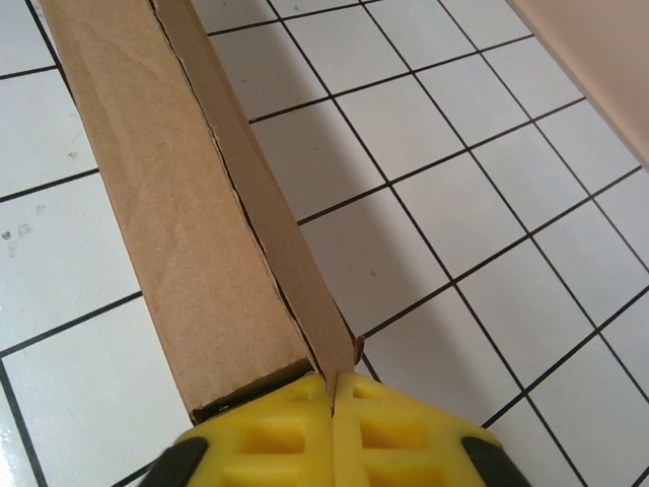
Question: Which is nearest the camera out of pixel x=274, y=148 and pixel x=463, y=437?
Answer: pixel x=463, y=437

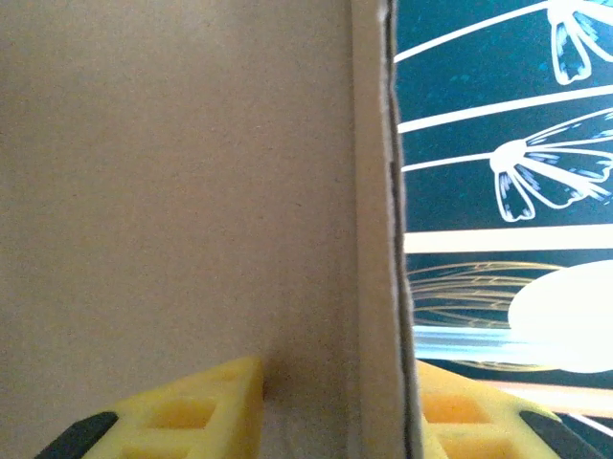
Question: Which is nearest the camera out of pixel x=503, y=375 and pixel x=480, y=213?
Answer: pixel x=480, y=213

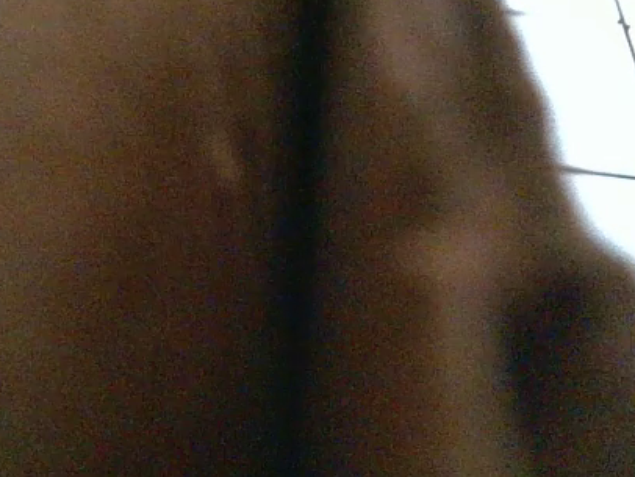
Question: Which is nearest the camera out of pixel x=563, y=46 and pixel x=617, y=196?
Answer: pixel x=617, y=196

